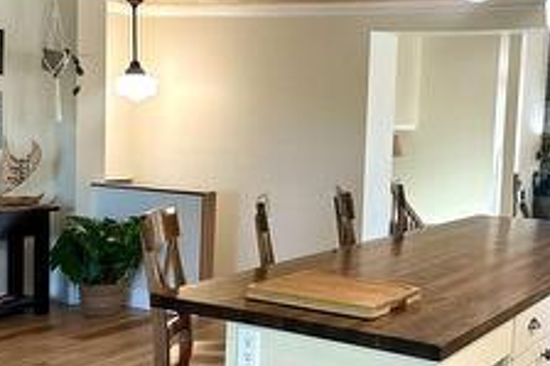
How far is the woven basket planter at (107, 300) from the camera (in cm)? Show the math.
Endpoints: (79, 298), (128, 298)
True span ≈ 34.5 cm
Span in pixels = 128 - 79 = 49 px
Focal length ≈ 840 px
Depth = focal length * true span / span in pixels = 840 * 34.5 / 49 = 591.4 cm
